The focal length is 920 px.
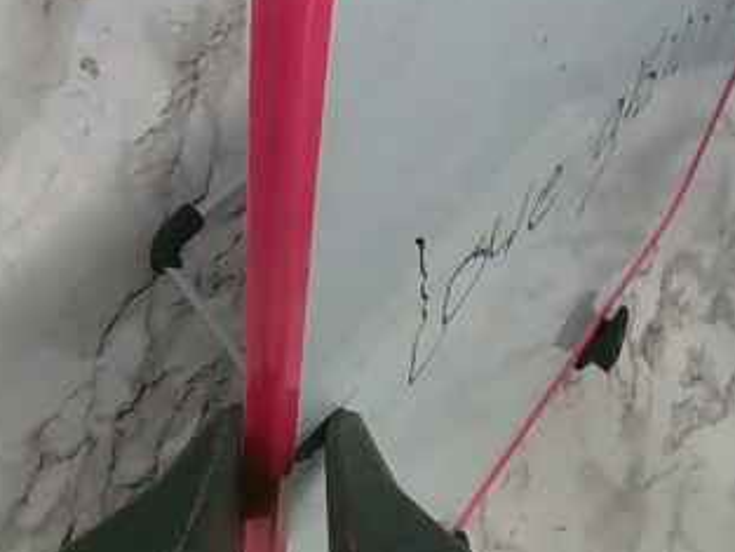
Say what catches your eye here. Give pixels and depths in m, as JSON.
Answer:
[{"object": "writing", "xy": [548, 203], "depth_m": 0.208}]

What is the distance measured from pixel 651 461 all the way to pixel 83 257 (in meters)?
0.29

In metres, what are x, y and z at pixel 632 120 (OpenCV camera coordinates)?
(0.071, -0.041, 0.250)

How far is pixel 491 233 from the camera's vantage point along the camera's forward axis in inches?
7.02

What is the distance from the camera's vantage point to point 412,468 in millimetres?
213

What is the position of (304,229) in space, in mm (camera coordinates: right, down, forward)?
(-7, -5, 103)

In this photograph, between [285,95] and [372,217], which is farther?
[372,217]

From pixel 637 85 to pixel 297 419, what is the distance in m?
0.14

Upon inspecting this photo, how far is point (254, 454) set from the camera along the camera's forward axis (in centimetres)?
13.0

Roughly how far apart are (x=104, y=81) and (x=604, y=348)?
0.24m

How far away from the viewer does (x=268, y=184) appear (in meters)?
0.10

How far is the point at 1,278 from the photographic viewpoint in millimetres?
286

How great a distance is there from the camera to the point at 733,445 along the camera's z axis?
498 mm

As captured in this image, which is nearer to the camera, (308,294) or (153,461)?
(308,294)

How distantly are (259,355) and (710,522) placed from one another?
41.7 centimetres

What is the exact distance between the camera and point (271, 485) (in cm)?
13.4

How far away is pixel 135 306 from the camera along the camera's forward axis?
31.1 cm

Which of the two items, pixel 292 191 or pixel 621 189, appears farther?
pixel 621 189
